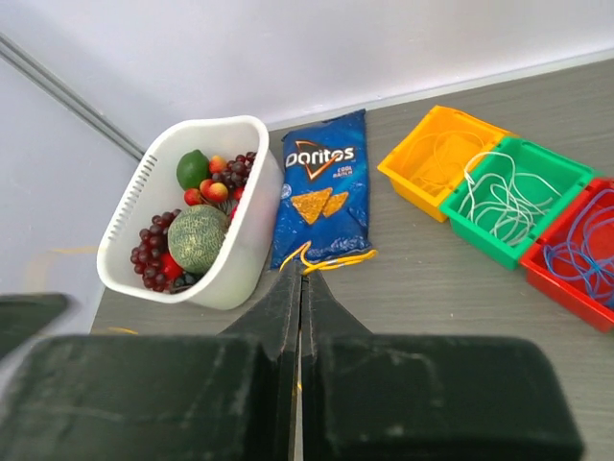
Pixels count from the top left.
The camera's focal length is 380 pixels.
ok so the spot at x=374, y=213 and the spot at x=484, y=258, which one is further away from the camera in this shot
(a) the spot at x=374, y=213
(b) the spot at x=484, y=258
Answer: a
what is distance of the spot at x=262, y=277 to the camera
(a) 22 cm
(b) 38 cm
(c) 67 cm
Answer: c
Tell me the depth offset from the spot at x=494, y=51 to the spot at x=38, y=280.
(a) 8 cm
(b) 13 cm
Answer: b
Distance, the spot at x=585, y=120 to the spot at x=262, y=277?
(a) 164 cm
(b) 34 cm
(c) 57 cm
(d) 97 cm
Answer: c
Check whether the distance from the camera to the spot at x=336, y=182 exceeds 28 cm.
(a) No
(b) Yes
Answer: b
